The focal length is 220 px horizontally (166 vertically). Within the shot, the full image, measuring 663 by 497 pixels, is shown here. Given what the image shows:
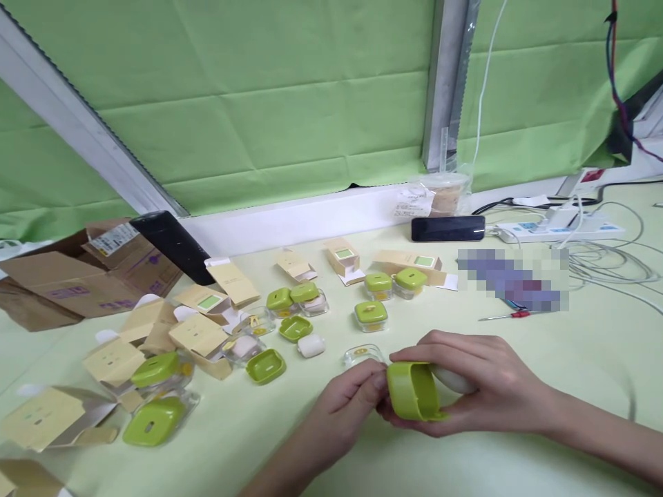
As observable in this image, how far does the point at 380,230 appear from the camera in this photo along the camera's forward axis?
2.042ft

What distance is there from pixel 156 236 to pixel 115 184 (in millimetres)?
252

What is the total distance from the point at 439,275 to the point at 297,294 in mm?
253

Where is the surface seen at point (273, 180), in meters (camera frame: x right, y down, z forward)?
(-0.156, -0.251, 0.612)

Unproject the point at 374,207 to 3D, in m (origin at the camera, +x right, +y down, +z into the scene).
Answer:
(0.123, -0.154, 0.615)

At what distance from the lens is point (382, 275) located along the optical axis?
1.247 ft

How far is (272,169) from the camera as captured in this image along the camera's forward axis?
0.585 m

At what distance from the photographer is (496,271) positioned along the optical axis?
39.9 cm

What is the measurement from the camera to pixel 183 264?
1.563 ft

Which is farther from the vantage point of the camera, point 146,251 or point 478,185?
point 478,185

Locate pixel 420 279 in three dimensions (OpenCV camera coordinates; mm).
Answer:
(149, 67, 359)

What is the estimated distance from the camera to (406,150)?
605 mm

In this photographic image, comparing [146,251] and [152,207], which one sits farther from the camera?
[152,207]

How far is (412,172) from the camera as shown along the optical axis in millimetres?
643

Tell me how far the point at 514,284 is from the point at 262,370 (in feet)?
1.480

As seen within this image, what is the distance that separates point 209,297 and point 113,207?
1.604 ft

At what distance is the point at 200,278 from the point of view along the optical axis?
1.663 ft

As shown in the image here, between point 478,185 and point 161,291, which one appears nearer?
point 161,291

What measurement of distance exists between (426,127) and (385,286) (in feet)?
1.789

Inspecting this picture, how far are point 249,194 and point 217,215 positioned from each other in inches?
5.07

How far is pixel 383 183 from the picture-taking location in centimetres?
65.7
